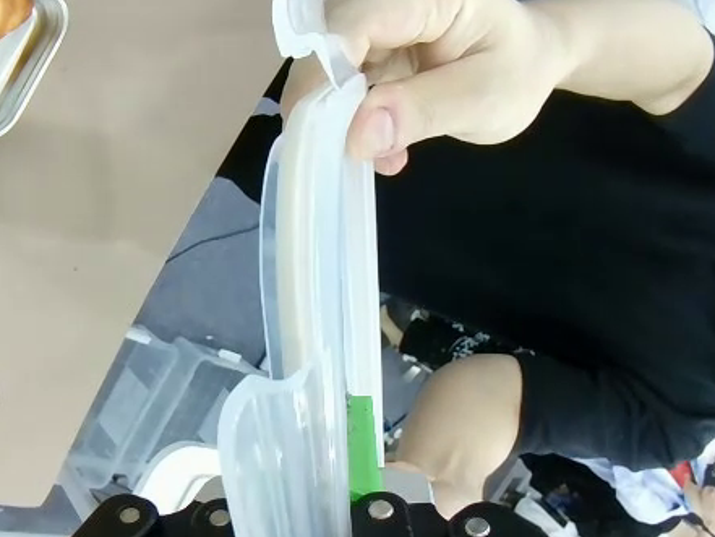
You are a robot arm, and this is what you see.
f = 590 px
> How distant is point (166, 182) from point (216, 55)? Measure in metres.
The distance is about 0.138 m.
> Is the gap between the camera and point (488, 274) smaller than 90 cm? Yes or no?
Yes
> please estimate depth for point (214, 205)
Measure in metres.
Maybe 1.774 m.
